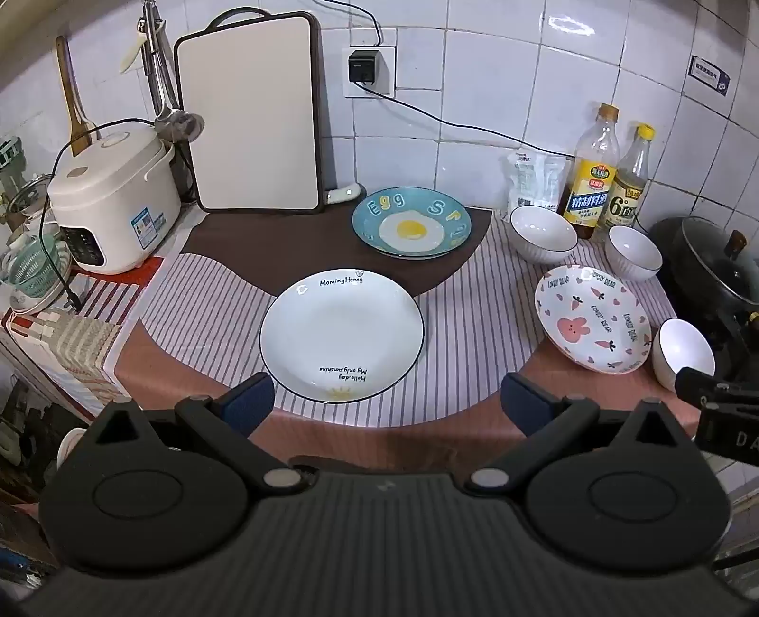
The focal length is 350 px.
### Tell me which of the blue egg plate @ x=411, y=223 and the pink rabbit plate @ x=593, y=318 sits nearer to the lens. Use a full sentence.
Between the blue egg plate @ x=411, y=223 and the pink rabbit plate @ x=593, y=318, the one more in the foreground is the pink rabbit plate.

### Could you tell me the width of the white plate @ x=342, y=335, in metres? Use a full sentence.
The white plate @ x=342, y=335 is approximately 0.206m in width.

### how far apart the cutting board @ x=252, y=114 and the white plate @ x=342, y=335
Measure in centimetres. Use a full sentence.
The cutting board @ x=252, y=114 and the white plate @ x=342, y=335 are 41.9cm apart.

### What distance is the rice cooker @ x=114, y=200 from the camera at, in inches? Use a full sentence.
Along the camera's viewing axis, the rice cooker @ x=114, y=200 is 17.6in out.

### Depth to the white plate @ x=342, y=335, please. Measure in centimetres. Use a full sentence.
The camera sees the white plate @ x=342, y=335 at a depth of 46.1cm.

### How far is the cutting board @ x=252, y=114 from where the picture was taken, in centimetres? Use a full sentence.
From where the picture was taken, the cutting board @ x=252, y=114 is about 53.9cm away.

